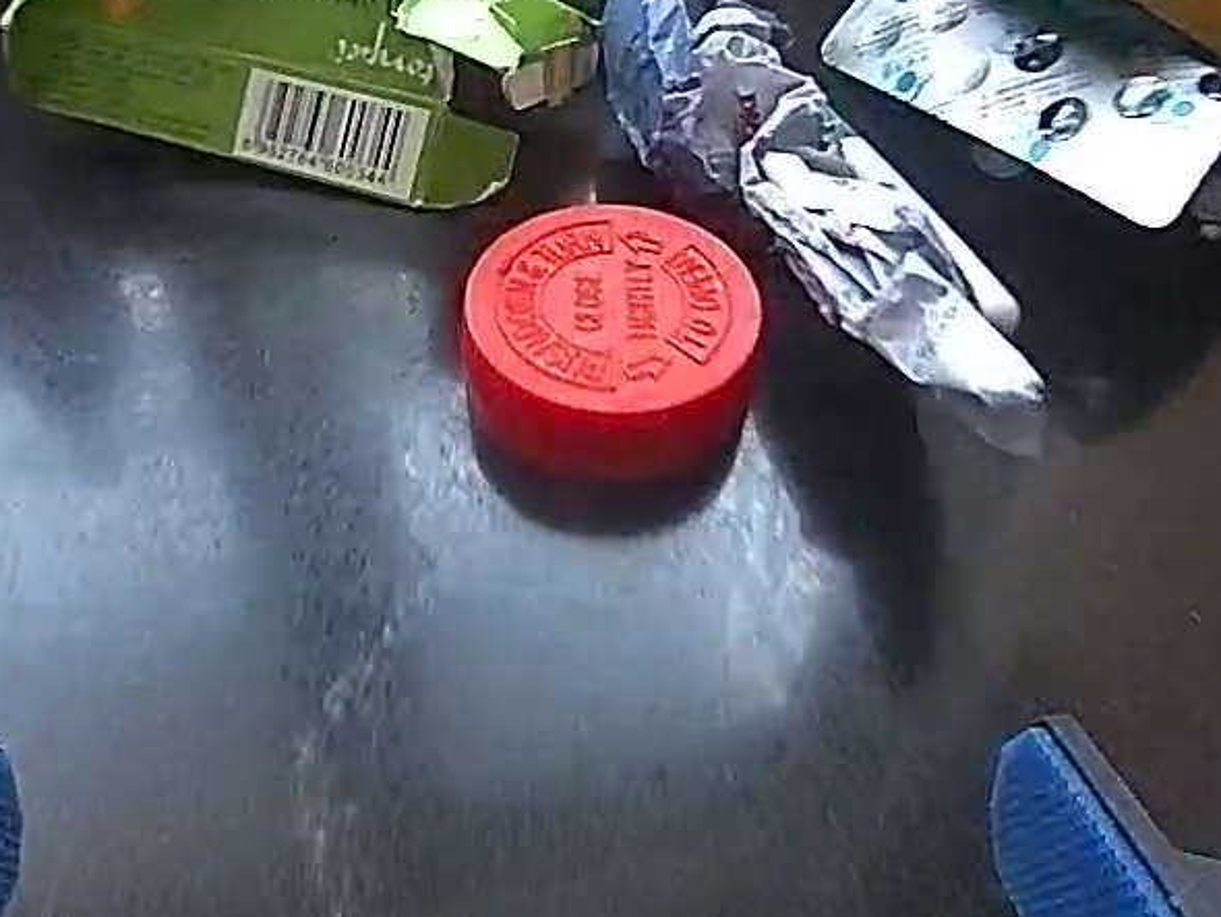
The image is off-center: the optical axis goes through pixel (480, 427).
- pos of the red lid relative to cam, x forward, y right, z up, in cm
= (20.7, 2.0, 0.9)
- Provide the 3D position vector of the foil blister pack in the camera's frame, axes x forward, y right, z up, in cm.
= (23.4, 11.1, 6.1)
